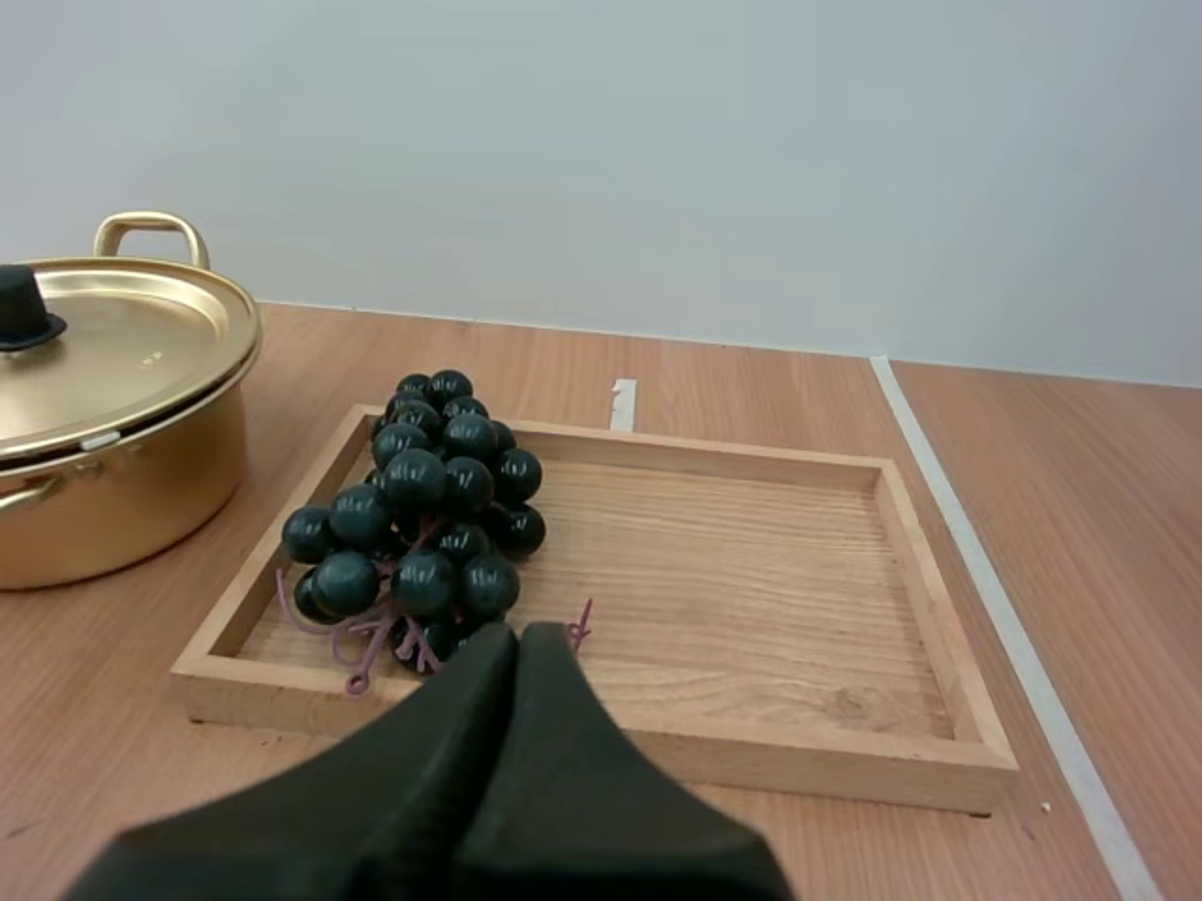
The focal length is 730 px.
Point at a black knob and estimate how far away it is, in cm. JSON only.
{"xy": [27, 327], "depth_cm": 27.3}
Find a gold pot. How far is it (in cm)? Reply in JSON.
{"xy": [123, 427], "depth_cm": 24.5}
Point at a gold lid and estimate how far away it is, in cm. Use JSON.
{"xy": [160, 329], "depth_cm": 30.5}
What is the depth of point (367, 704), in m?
0.22
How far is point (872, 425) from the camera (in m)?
0.41
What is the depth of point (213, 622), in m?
0.24
